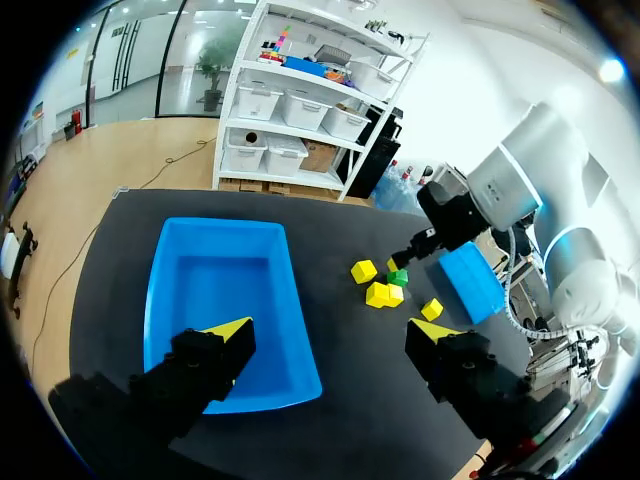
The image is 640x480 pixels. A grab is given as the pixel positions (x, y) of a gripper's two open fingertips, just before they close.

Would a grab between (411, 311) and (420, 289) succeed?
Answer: No

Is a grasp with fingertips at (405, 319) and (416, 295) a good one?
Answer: No

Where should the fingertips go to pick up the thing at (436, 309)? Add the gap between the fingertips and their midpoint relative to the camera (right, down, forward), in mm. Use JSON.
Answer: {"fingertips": [[420, 303], [437, 319]], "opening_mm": 55, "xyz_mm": [206, 139, 388]}

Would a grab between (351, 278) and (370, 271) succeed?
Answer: Yes

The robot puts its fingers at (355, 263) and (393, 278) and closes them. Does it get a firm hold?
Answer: No

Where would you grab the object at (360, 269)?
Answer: [[340, 264], [381, 280]]

